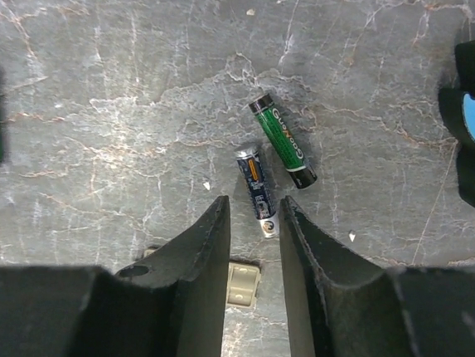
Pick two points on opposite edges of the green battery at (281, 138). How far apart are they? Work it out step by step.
Real span ≈ 4.3 cm
Edge pixels: (257, 98), (309, 185)
Span in the image = √((309 - 257)² + (185 - 98)²) = 101 px
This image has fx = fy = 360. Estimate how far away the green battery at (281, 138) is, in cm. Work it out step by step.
Depth = focal length × real span / span in the image = 360 × 4.3 / 101 = 15.3 cm
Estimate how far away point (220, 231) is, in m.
0.106
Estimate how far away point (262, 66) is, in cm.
14.8
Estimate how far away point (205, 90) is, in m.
0.151
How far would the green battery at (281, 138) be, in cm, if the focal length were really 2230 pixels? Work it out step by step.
Depth = focal length × real span / span in the image = 2230 × 4.3 / 101 = 94.9 cm
